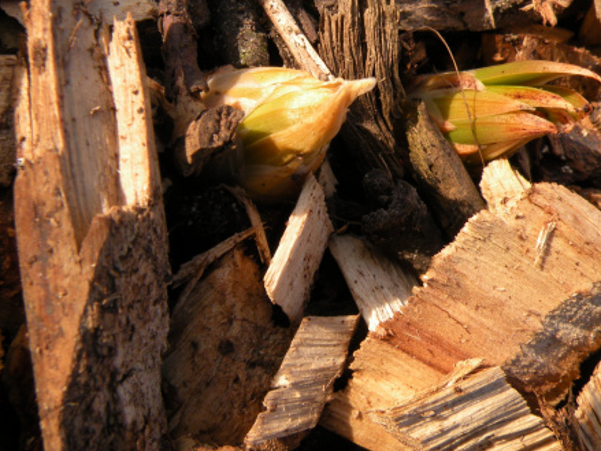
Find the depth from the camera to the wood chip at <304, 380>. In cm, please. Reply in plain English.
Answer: Relative to the camera, the wood chip at <304, 380> sits at a depth of 11.7 centimeters.
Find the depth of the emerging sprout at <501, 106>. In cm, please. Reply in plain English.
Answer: Relative to the camera, the emerging sprout at <501, 106> sits at a depth of 13.7 centimeters.
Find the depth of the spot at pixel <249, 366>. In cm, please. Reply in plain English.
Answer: Relative to the camera, the spot at pixel <249, 366> sits at a depth of 11.7 centimeters.
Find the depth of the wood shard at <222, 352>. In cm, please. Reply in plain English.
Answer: Relative to the camera, the wood shard at <222, 352> sits at a depth of 11.5 centimeters.
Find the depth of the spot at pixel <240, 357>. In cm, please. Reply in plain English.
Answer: Relative to the camera, the spot at pixel <240, 357> sits at a depth of 11.6 centimeters.
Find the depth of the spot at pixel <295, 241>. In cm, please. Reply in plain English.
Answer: Relative to the camera, the spot at pixel <295, 241> sits at a depth of 12.0 centimeters.
